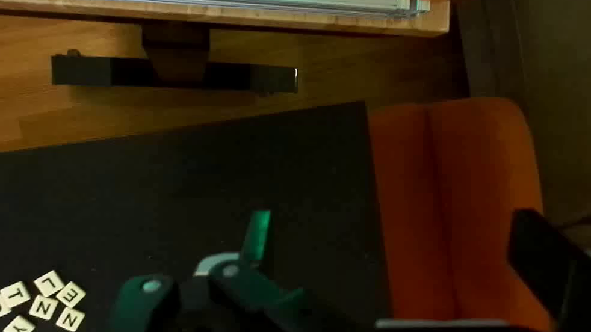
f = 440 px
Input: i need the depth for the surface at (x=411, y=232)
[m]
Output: About 0.885 metres from the camera.
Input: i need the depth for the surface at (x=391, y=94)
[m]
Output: About 1.258 metres from the camera.
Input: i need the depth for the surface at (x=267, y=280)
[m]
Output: About 0.112 metres from the camera.
